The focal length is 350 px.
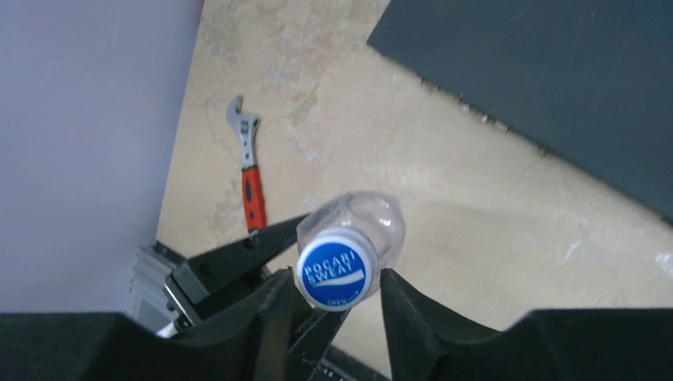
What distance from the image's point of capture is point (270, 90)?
1.831ft

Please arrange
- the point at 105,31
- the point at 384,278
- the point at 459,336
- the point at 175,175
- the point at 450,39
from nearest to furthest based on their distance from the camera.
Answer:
the point at 459,336 → the point at 384,278 → the point at 450,39 → the point at 105,31 → the point at 175,175

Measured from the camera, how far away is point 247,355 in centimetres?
6.6

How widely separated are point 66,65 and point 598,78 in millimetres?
698

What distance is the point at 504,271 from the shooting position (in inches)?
15.17

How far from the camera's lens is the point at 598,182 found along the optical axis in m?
0.344

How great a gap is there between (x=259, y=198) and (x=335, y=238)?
44.1 centimetres

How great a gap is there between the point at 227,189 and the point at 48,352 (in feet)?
1.959

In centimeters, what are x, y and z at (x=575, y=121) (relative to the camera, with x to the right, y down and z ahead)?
(21.8, -6.8, 31.9)

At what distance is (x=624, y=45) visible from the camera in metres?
0.302

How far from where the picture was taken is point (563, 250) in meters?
0.358

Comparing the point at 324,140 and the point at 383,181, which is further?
the point at 324,140

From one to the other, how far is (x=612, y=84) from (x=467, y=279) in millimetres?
241

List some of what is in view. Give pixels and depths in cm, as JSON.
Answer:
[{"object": "blue bottle cap", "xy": [335, 272], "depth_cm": 13.1}]

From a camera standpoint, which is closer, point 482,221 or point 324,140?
point 482,221

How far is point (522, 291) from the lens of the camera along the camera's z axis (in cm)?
37.6

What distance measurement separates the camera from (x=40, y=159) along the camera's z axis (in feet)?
1.743

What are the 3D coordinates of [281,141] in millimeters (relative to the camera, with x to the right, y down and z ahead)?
(-97, -84, 545)
